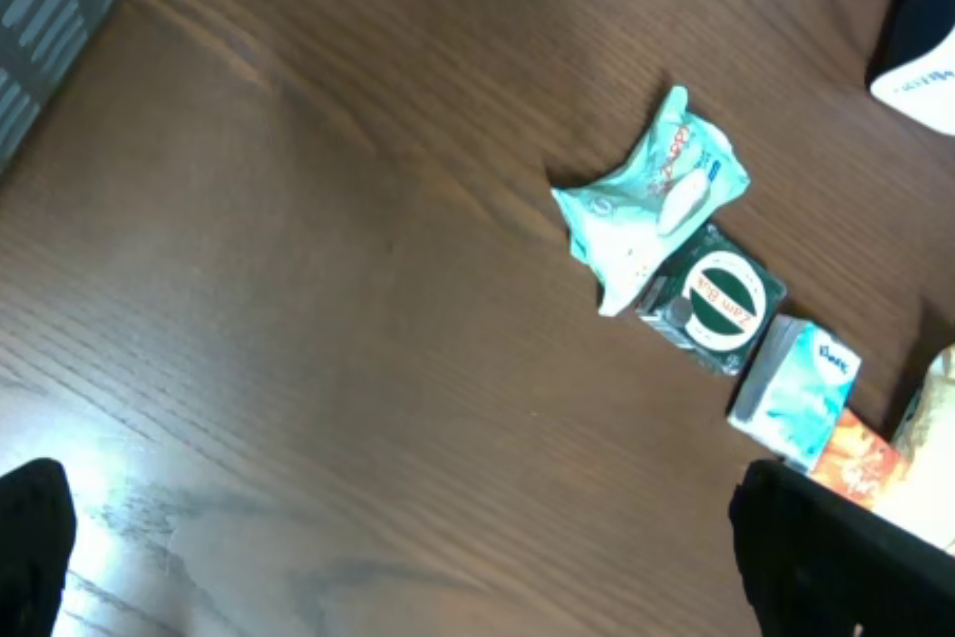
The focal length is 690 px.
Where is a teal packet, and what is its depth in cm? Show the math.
Pixel: (637, 211)
Endpoints: (577, 259), (724, 133)
Span in pixels = √((724 − 577)² + (259 − 133)²) = 194 px
Actual span ≈ 11.0 cm
Distance from the camera = focal length × actual span ÷ span in pixels = 690 × 11.0 ÷ 194 = 39.1 cm
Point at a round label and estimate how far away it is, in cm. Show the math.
Pixel: (722, 287)
Endpoints: (723, 252), (723, 351)
Span in pixels = 351 − 252 = 99 px
Actual span ≈ 5.6 cm
Distance from the camera = focal length × actual span ÷ span in pixels = 690 × 5.6 ÷ 99 = 39.0 cm
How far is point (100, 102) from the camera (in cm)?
33.0
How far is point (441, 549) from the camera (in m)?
0.372
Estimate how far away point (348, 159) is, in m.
0.359
